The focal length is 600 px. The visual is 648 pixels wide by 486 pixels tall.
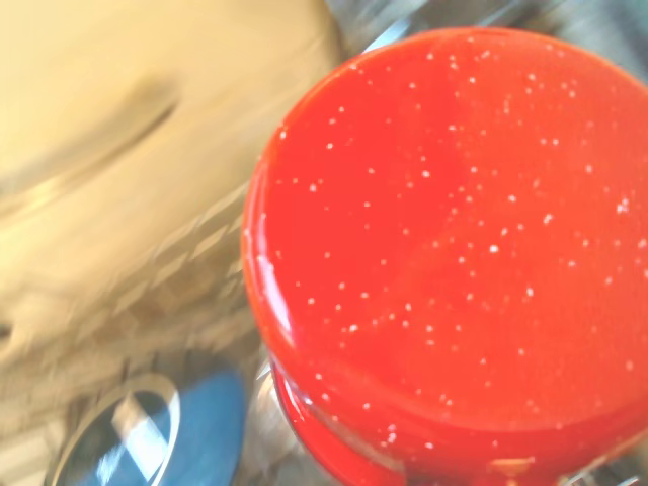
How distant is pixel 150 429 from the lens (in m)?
0.431

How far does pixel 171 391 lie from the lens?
438 millimetres

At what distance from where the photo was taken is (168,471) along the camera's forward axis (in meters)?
0.404

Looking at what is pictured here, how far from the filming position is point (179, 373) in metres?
0.442

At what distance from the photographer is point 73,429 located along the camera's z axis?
45.3 centimetres

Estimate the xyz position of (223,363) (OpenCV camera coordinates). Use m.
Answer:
(-0.078, 0.084, 0.436)

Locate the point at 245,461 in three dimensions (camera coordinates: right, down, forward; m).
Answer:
(-0.058, 0.144, 0.410)

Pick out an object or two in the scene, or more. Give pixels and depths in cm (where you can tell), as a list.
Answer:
- glossy red mug [456, 253]
- blue dish [153, 446]: 42.2 cm

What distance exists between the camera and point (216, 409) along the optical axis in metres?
0.419

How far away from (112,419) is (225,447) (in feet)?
0.335

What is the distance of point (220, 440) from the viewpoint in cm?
40.7

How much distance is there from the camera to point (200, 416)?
41.8 centimetres
